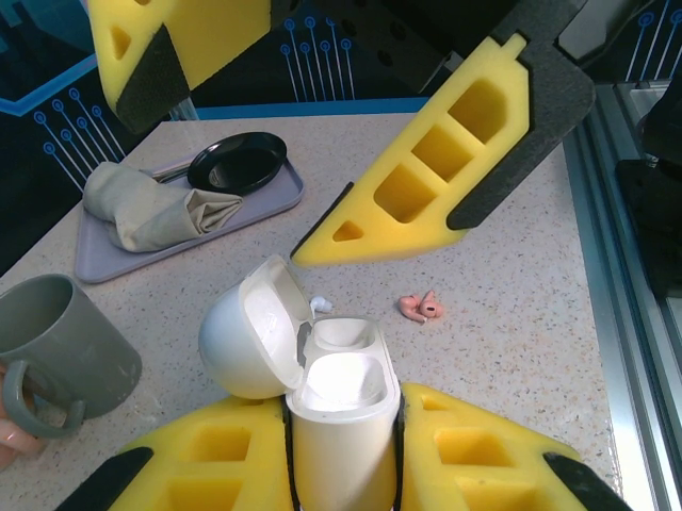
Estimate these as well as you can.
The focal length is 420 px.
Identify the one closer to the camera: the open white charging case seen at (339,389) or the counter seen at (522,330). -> The open white charging case.
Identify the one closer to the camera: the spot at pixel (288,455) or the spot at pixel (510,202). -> The spot at pixel (288,455).
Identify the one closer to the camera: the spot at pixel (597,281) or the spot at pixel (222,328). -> The spot at pixel (222,328).
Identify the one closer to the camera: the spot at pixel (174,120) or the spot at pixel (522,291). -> The spot at pixel (522,291).
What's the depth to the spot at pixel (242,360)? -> 7.3 cm.
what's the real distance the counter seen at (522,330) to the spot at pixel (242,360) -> 34.3 cm.
